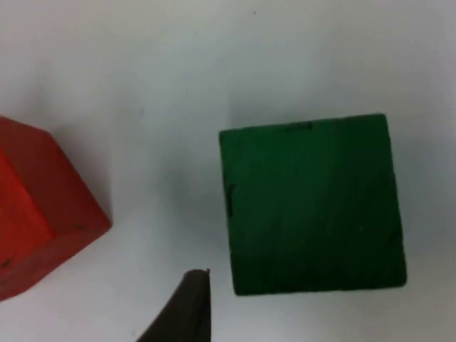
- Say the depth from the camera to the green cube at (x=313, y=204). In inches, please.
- 4.8 in.
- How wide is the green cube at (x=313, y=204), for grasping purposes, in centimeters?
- 4.7 cm.
